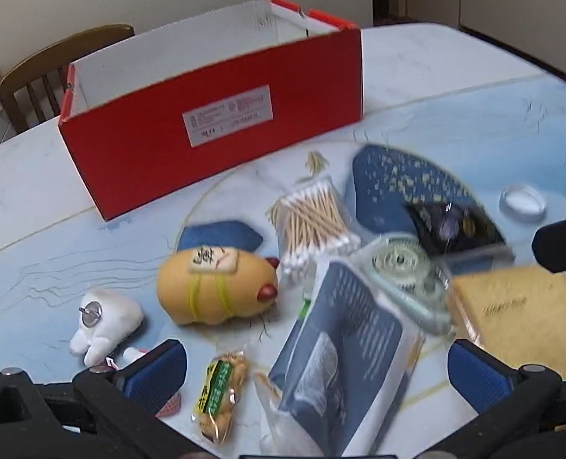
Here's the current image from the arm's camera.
(1) Point column 118, row 228 is further than point column 536, row 333 by how much?
Solution: Roughly 0.169 meters.
(2) How much deeper does point column 117, row 121 sit in the image than point column 140, row 452?
Solution: Approximately 0.243 meters.
(3) How far does the camera sit from point column 71, row 214?
Solution: Maybe 0.382 meters.
(4) How far does the camera sit from point column 192, row 74?
Solution: Looks like 0.309 meters.
(5) Point column 477, row 188: less than 0.8 meters from camera? True or false?
Solution: true
